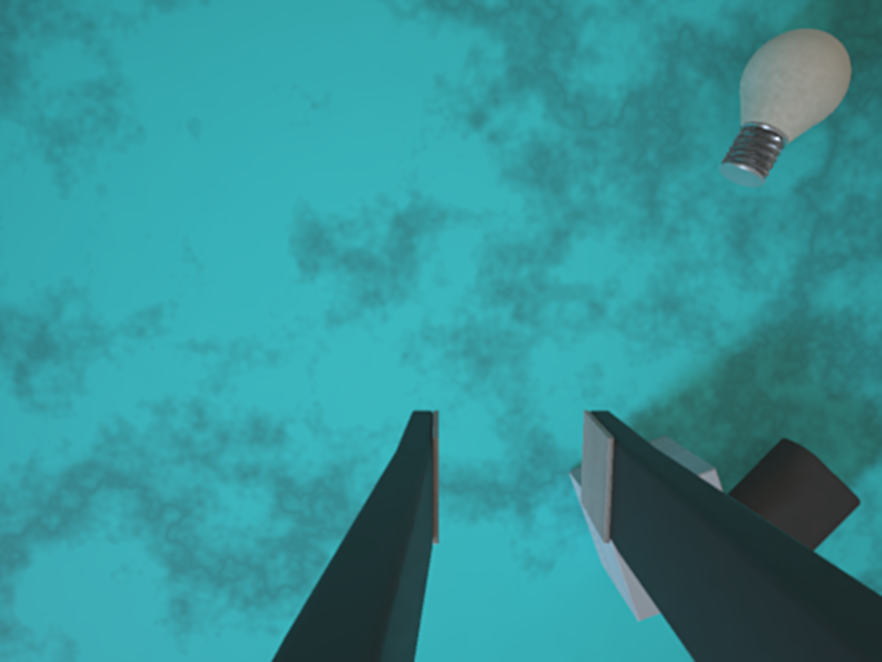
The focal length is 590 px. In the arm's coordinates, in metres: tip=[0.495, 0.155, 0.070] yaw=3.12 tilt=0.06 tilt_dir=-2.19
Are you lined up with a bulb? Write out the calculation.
Bulb: at (784, 99)
Going straight down, the gripper lands at: (477, 389)
Offset right in the picture ~ 0.102 m
Offset up in the picture ~ 0.104 m
Picture right, in the arm's axes = (cos(yaw), sin(yaw)) = (cos(3.12), sin(3.12)) = (-1.000, 0.022)
Picture up, in the arm's axes = (-sin(yaw), cos(yaw)) = (-0.022, -1.000)
Move = offset right * picture right + offset up * picture up = 0.102 * (-1.000, 0.022) + 0.104 * (-0.022, -1.000) = (-0.104, -0.102) m
Target = tip + move = (0.495, 0.155) + (-0.104, -0.102) = (0.391, 0.053) m
Length of the move = sqrt((-0.104)**2 + (-0.102)**2) = 0.146 m
Lined up (within 0.02 m)? 0.146 >= 0.02, so no
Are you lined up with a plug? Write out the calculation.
Plug: at (797, 494)
Going straight down, the gripper lands at: (477, 389)
Offset right in the picture ~ 0.120 m
Offset up in the picture ~ -0.037 m
Picture right, in the arm's axes = (cos(yaw), sin(yaw)) = (cos(3.12), sin(3.12)) = (-1.000, 0.022)
Picture up, in the arm's axes = (-sin(yaw), cos(yaw)) = (-0.022, -1.000)
Move = offset right * picture right + offset up * picture up = 0.120 * (-1.000, 0.022) + (-0.037) * (-0.022, -1.000) = (-0.119, 0.040) m
Target = tip + move = (0.495, 0.155) + (-0.119, 0.040) = (0.376, 0.195) m
Length of the move = sqrt((-0.119)**2 + 0.040**2) = 0.126 m
Lined up (within 0.02 m)? 0.126 >= 0.02, so no
